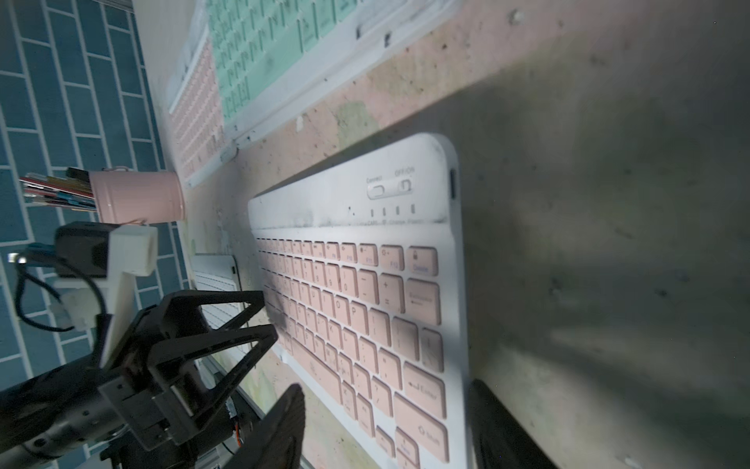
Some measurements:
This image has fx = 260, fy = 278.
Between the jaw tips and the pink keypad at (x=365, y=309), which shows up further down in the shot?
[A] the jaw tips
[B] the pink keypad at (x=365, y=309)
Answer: A
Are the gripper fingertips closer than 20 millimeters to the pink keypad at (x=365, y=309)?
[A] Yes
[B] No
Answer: B
